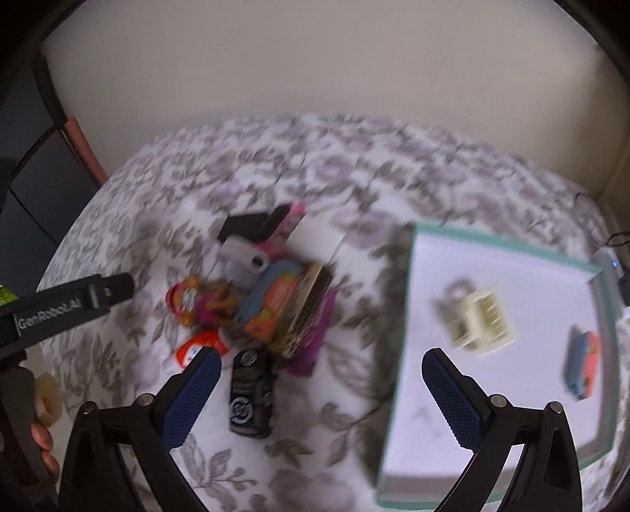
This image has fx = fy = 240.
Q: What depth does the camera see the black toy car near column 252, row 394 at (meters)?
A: 0.152 meters
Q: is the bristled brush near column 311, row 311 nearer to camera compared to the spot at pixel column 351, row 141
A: yes
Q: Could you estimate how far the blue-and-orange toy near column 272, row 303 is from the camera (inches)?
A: 7.4 inches
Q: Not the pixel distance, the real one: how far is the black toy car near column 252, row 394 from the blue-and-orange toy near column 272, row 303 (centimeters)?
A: 7.1 centimeters
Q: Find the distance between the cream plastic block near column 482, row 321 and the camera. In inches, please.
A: 6.0 inches
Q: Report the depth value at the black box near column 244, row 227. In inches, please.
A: 9.0 inches
